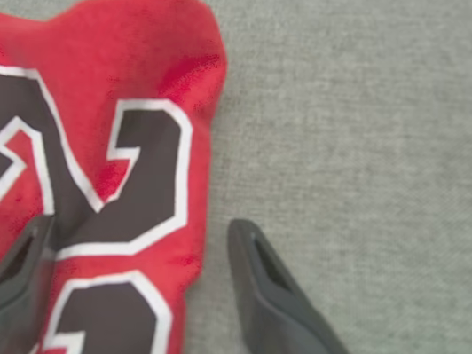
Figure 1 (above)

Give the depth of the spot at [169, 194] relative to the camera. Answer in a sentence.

It's roughly 9.4cm from the lens.

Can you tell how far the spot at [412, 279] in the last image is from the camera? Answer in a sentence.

It's roughly 9.5cm from the lens.

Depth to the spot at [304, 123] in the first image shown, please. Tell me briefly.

Roughly 11.9cm from the viewpoint.

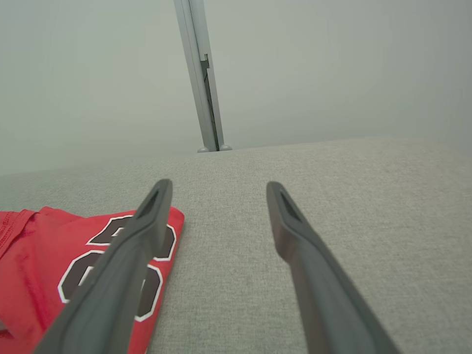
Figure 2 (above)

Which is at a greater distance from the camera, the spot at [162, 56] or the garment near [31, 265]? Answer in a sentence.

That would be the spot at [162, 56].

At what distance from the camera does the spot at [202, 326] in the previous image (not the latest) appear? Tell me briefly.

Maybe 8.7cm.

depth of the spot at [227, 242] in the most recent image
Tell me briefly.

23.4cm.

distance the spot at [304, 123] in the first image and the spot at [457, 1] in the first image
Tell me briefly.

Straight line: 7.1cm.

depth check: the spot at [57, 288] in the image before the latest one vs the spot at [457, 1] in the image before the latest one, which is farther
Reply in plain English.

Farther: the spot at [457, 1] in the image before the latest one

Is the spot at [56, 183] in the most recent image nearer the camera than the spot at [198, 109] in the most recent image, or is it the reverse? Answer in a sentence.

The spot at [56, 183] in the most recent image is nearer the lens.

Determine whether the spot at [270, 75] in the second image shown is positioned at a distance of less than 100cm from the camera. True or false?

true

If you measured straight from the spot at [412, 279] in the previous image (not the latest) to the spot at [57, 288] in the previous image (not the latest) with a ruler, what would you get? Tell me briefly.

Somewhere around 7.3cm.

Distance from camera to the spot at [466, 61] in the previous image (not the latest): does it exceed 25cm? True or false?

false

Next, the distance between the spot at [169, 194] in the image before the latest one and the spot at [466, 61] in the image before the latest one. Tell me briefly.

About 9.2cm apart.

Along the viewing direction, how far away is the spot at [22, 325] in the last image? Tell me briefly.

Maybe 15.5cm.

